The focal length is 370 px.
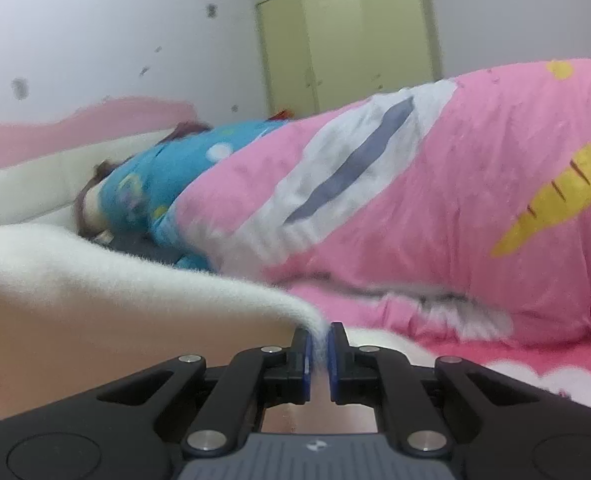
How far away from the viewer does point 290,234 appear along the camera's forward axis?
0.523 metres

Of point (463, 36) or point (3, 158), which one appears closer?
point (3, 158)

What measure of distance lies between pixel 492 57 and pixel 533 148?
7.178ft

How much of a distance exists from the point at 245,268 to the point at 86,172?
100.0 centimetres

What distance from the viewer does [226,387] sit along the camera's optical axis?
0.076 meters

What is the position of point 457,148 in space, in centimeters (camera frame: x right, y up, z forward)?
(20.1, 11.7, 42.9)

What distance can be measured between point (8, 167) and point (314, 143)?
1.097 meters

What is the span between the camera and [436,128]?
44.6 cm

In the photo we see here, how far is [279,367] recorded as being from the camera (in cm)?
9.6

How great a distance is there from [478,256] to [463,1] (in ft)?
7.831

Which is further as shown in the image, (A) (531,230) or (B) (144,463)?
(A) (531,230)

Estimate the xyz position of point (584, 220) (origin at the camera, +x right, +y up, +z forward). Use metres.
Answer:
(0.330, 0.026, 0.335)

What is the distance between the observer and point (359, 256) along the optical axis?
0.503 meters

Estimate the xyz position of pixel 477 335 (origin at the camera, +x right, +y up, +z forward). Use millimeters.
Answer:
(252, -133, 463)

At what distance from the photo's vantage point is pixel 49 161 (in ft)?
3.582

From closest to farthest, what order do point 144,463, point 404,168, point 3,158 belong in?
point 144,463, point 404,168, point 3,158

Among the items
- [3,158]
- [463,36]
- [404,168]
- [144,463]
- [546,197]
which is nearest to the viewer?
[144,463]

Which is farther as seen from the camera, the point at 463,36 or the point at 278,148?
the point at 463,36

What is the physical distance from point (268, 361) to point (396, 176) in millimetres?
422

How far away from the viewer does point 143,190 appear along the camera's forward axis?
0.819m

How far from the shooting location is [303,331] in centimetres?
12.0

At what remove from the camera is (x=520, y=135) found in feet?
1.260

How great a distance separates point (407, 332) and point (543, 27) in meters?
2.430
